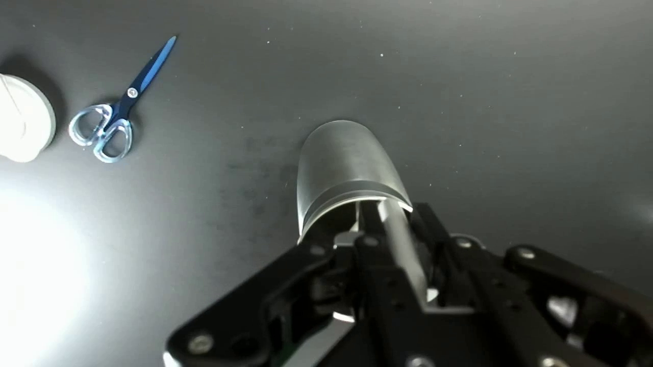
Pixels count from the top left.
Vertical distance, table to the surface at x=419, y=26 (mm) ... 0
